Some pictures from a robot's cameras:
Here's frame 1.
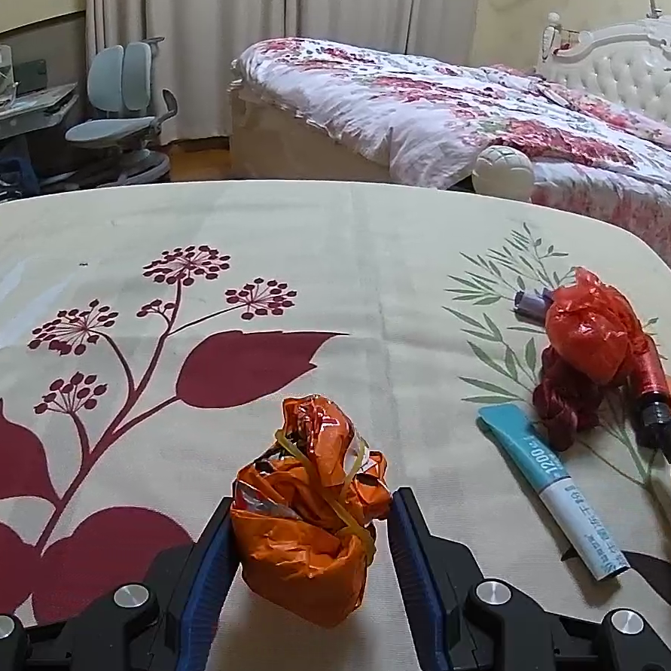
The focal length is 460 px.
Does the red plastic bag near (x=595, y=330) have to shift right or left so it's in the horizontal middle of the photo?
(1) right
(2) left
2
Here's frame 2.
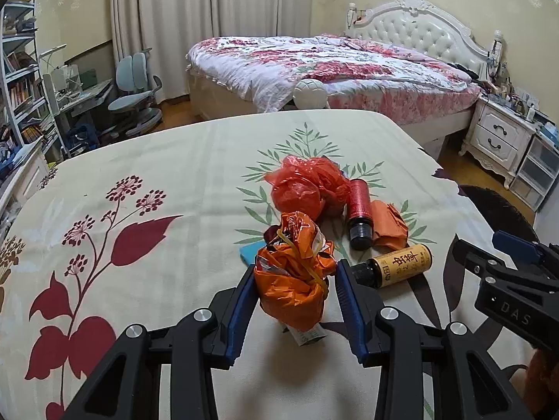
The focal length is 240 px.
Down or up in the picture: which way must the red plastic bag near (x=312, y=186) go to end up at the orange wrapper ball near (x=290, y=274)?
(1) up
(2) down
2
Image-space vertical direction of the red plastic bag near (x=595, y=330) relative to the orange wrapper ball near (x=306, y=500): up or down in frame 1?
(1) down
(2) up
2
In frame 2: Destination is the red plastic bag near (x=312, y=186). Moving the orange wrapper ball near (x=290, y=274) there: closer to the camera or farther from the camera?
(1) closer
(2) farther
2
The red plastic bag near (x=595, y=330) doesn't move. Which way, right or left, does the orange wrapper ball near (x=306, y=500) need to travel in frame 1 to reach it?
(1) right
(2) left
1
